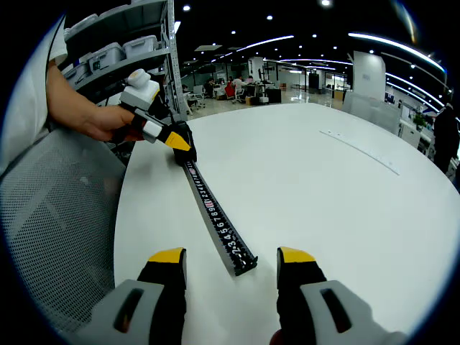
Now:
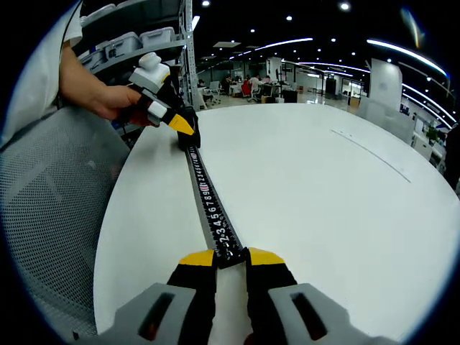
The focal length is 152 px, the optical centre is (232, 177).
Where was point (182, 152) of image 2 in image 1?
[179, 167]
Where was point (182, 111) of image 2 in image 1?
[177, 127]
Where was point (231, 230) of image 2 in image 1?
[241, 242]
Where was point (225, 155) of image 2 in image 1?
[222, 167]
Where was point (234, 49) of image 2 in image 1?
[216, 52]
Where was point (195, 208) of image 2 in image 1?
[203, 223]
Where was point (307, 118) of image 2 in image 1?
[295, 120]
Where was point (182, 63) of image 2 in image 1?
[165, 71]
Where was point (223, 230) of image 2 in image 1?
[233, 242]
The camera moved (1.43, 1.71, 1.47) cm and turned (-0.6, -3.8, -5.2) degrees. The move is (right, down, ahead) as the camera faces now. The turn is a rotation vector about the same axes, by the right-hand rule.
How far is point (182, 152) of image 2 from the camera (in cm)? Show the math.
Same point in image 1: (179, 167)
Lens distortion: small
With the camera's turn undone = (179, 167) rotated by (0.6, 3.8, 5.2) degrees = (191, 161)
Disparity in x = 191 - 182 = 9 px, too small to triangulate
Estimated depth ≈ 30.6 cm
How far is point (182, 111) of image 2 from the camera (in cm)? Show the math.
Same point in image 1: (177, 127)
Lens distortion: too large to triangulate
Estimated depth ≈ 27.5 cm
